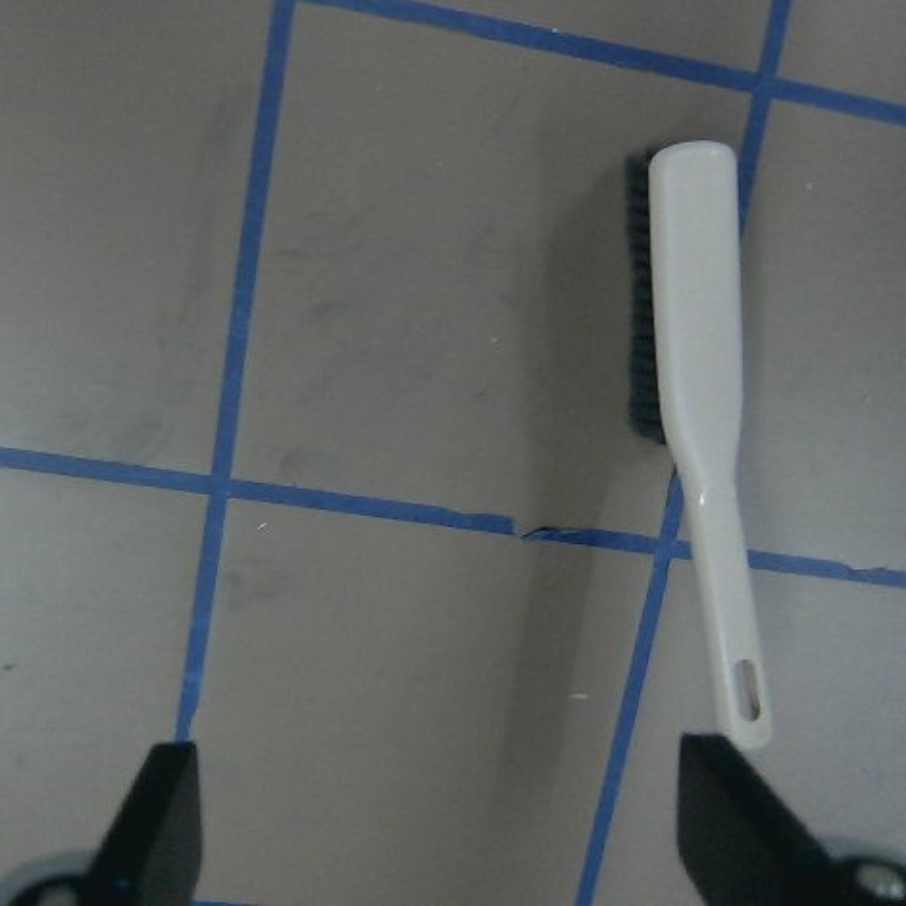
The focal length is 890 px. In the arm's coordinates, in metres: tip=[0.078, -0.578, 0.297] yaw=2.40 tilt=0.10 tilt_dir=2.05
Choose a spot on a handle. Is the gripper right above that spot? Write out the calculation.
Handle: pixel (693, 176)
Where the gripper would land: (342, 486)
Offset right in the image ≈ 0.156 m
Offset up in the image ≈ 0.144 m
Image right, in the arm's axes = (cos(yaw), sin(yaw)) = (cos(2.40), sin(2.40)) = (-0.737, 0.675)
Image up, in the arm's axes = (-sin(yaw), cos(yaw)) = (-0.675, -0.737)
Move = offset right · image right + offset up · image up = 0.156 · (-0.737, 0.675) + 0.144 · (-0.675, -0.737) = (-0.212, -0.001) m
Target = tip + move = (0.078, -0.578) + (-0.212, -0.001) = (-0.134, -0.579) m
Length of the move = √((-0.212)² + (-0.001)²) = 0.212 m
Lined up (within 0.02 m)? 0.212 ≥ 0.02, so no
